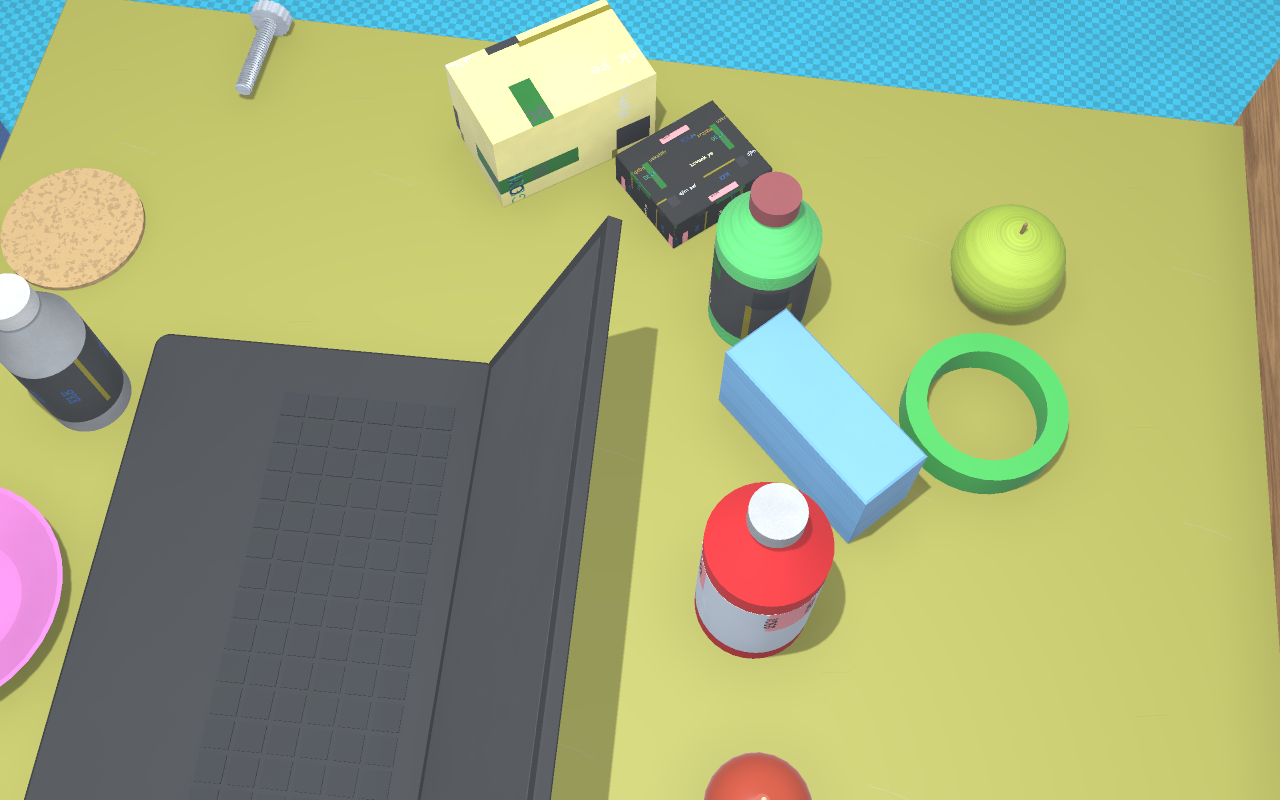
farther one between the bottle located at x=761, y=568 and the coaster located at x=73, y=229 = coaster
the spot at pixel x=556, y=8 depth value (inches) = 75.9
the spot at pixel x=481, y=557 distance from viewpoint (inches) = 28.8
